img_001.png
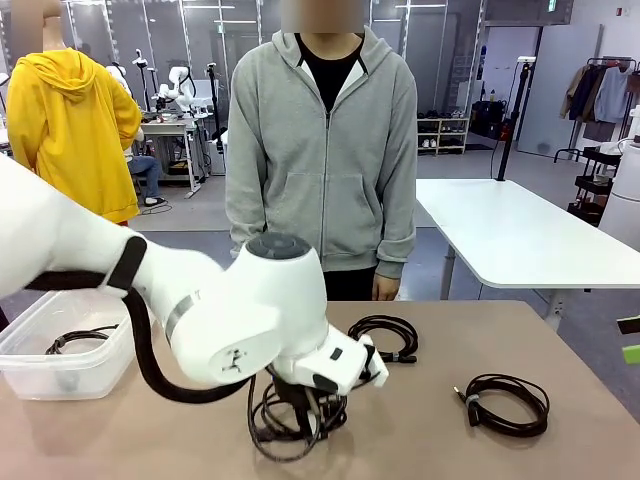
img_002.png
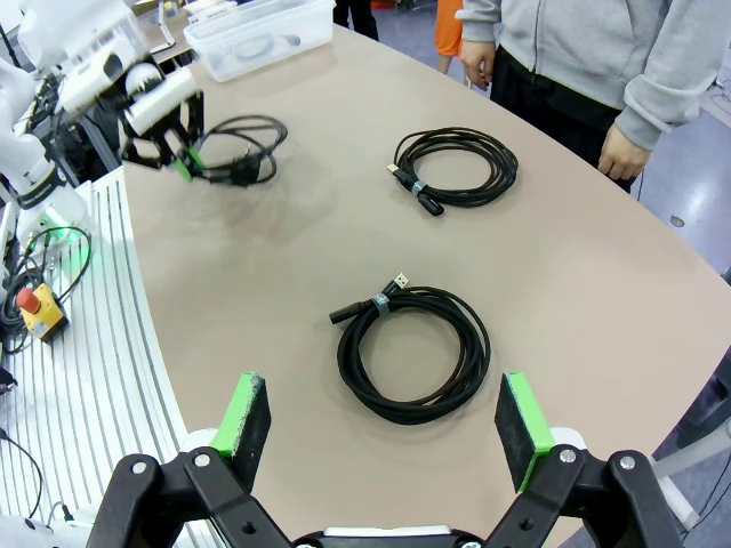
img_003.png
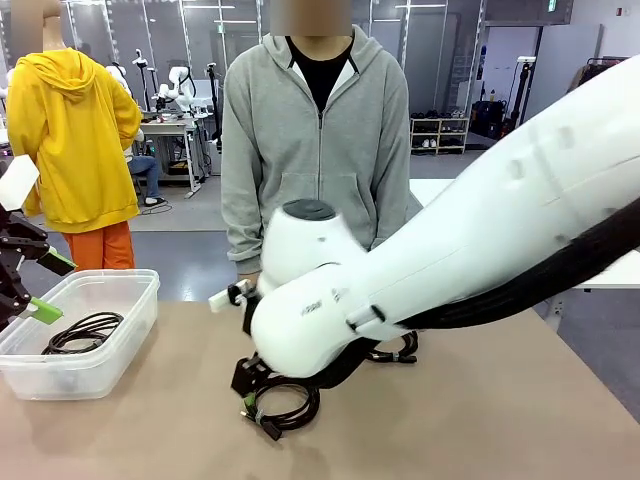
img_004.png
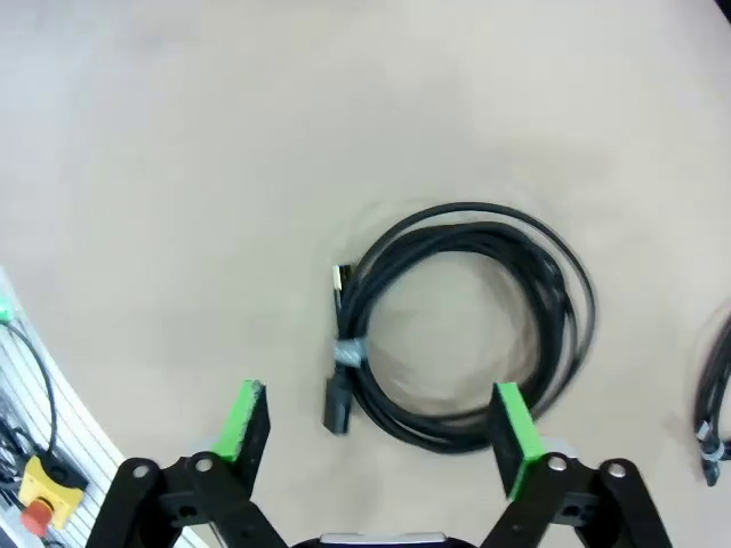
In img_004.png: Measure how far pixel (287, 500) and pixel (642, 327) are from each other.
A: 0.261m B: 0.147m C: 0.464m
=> A
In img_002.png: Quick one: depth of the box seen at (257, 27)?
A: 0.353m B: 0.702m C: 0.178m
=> B
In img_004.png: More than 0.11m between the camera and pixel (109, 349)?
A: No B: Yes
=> B
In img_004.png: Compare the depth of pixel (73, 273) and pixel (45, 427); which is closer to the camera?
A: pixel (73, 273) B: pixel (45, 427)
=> A
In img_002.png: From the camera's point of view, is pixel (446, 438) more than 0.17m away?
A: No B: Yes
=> B
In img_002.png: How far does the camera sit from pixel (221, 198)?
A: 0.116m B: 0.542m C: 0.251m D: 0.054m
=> B
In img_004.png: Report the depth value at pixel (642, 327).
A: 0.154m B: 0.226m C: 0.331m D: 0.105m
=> B
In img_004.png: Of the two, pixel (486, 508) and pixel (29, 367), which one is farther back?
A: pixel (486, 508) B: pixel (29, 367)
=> B
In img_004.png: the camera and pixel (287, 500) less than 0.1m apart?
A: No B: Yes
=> A
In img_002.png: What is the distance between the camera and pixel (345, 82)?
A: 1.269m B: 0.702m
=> B
